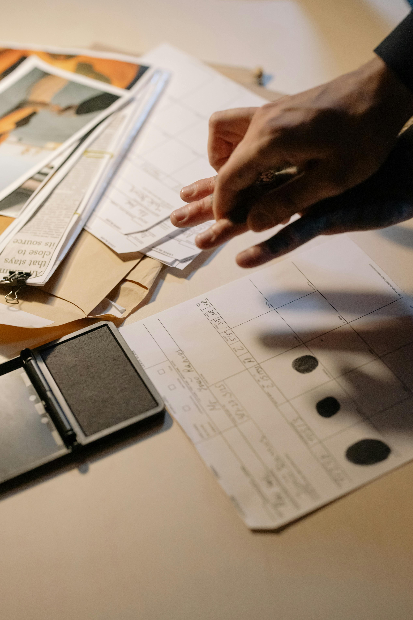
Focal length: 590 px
How long is the oval ink fingerprint at column 368, row 452 in actual size? [inches] Round it. Answer in a sentence. Lengthwise, the oval ink fingerprint at column 368, row 452 comes in at around 1 inch.
What would you say the width of the black ink pad at column 97, row 380 is? [inches] Round it. Answer in a sentence. The black ink pad at column 97, row 380 has a width of 3 inches.
What distance is the black ink pad at column 97, row 380 from the camera at? [inches] Round it. Answer in a sentence. From the viewpoint of this photo, the black ink pad at column 97, row 380 is 16 inches away.
Which is farther out, the white document at column 165, row 154 or the oval ink fingerprint at column 368, row 452? Answer in a sentence. Given the white document at column 165, row 154 and the oval ink fingerprint at column 368, row 452, the farther one from the lens is the white document.
Not the pixel distance, the real one: how far is the white document at column 165, row 154 from the black ink pad at column 97, row 380? [inches] Round it. Answer in a sentence. The vector from the white document at column 165, row 154 to the black ink pad at column 97, row 380 has a length of 10 inches.
